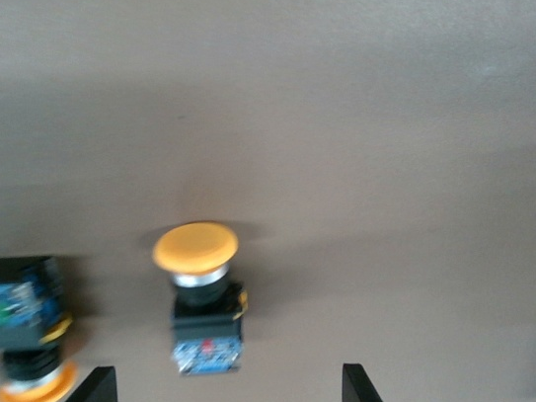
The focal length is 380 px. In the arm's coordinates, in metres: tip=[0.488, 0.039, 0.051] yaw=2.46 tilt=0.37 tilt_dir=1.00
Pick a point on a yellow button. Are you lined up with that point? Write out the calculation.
Yellow button: at (198, 293)
Spot straight below the gripper: (232, 324)
Gap right in the image ≈ -0.016 m
Gap up in the image ≈ 0.019 m
Image right, in the arm's axes = (cos(yaw), sin(yaw)) = (cos(2.46), sin(2.46)) = (-0.777, 0.630)
Image up, in the arm's axes = (-sin(yaw), cos(yaw)) = (-0.630, -0.777)
Move = gap right · image right + gap up · image up = -0.016 · (-0.777, 0.630) + 0.019 · (-0.630, -0.777) = (0.000, -0.025) m
Goal = tip + move = (0.488, 0.039) + (0.000, -0.025) = (0.488, 0.014) m
Length of the move = √(0.000² + (-0.025)²) = 0.025 m
Lined up (within 0.02 m)? 0.025 ≥ 0.02, so no
